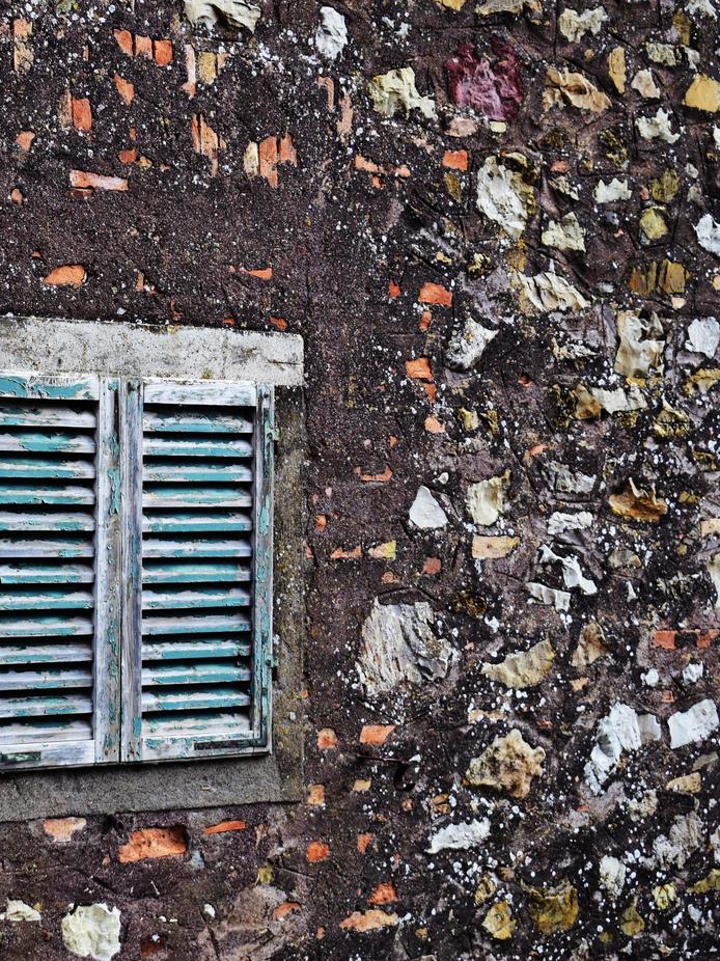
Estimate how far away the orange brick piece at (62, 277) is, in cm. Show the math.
Edges: (44, 279), (85, 279)
Physical size ≈ 11.8 cm
Size in the image = 85 − 44 = 41 px
Focal length ≈ 1370 px
Distance = focal length × physical size ÷ size in the image = 1370 × 11.8 ÷ 41 = 394.3 cm
